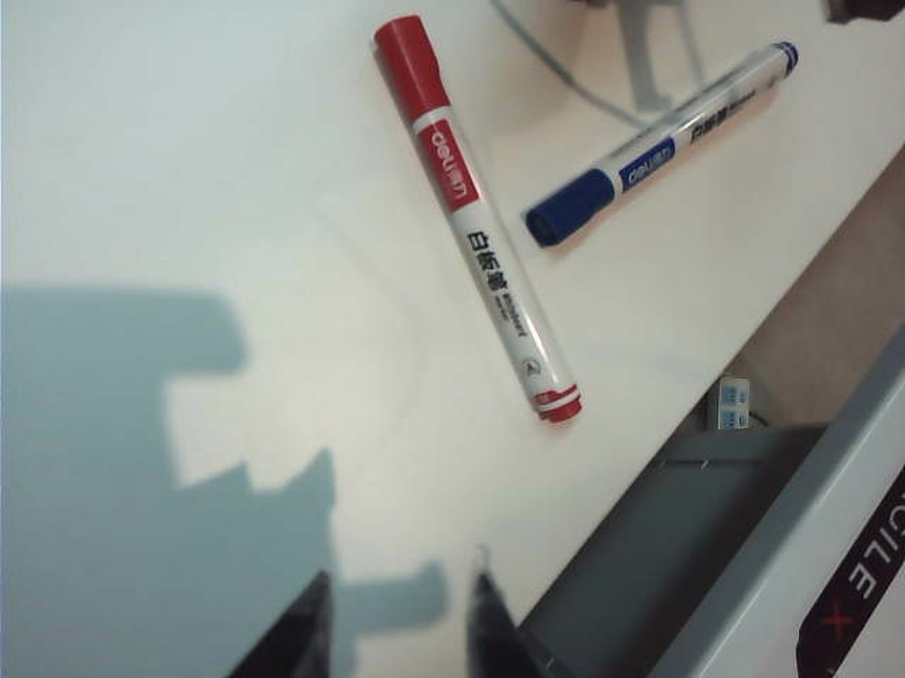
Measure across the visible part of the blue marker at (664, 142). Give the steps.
Physical size ≈ 1.3 cm
Edges: (653, 126), (674, 155)
Size in the image = √((674 - 653)² + (155 - 126)²) = 36 px
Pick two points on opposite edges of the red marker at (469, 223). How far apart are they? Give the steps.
Physical size ≈ 1.5 cm
Edges: (454, 230), (494, 213)
Size in the image = √((494 - 454)² + (230 - 213)²) = 43 px
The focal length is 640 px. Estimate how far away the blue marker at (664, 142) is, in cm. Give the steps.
Distance from the camera = focal length × physical size / size in the image = 640 × 1.3 / 36 = 23.1 cm
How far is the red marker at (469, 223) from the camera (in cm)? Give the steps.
Distance from the camera = focal length × physical size / size in the image = 640 × 1.5 / 43 = 22.3 cm
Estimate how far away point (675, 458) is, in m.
0.614
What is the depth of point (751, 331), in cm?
26.6
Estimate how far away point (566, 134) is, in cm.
24.2
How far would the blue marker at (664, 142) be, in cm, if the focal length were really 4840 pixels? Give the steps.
Distance from the camera = focal length × physical size / size in the image = 4840 × 1.3 / 36 = 174.8 cm
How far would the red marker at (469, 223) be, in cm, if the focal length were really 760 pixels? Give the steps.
Distance from the camera = focal length × physical size / size in the image = 760 × 1.5 / 43 = 26.5 cm
